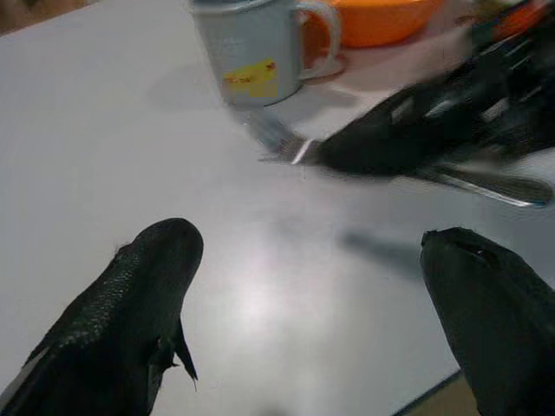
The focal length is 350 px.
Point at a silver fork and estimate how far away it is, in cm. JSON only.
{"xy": [290, 147], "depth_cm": 24.8}
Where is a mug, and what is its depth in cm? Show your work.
Position in the image: (251, 36)
Edge pixels: (207, 53), (336, 53)
Size in the image = 336 - 207 = 129 px
Real size ≈ 9.3 cm
Depth = focal length * real size / size in the image = 350 * 9.3 / 129 = 25.2 cm
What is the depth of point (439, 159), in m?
0.139
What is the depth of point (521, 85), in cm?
11.9
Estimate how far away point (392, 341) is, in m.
0.161
